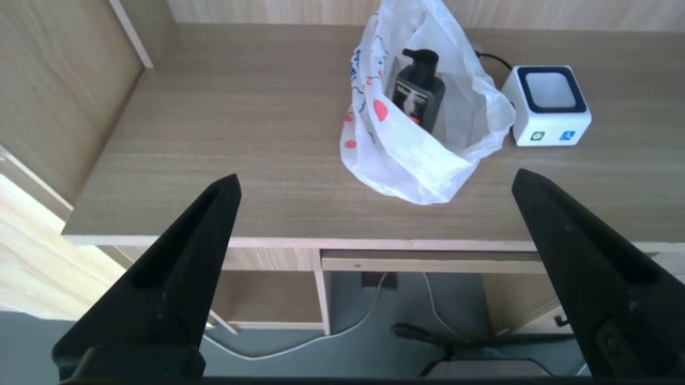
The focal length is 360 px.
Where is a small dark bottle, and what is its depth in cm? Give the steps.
Location: (420, 87)
Edge pixels: (395, 82), (443, 94)
Size in the image = √((443 - 395)² + (94 - 82)²) = 49 px
Real size ≈ 6.2 cm
Distance = focal length × real size / size in the image = 360 × 6.2 / 49 = 45.6 cm
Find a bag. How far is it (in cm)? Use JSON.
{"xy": [414, 165], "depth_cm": 41.2}
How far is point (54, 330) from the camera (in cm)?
106.3
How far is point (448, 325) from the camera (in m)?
1.037
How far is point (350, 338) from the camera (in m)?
1.013
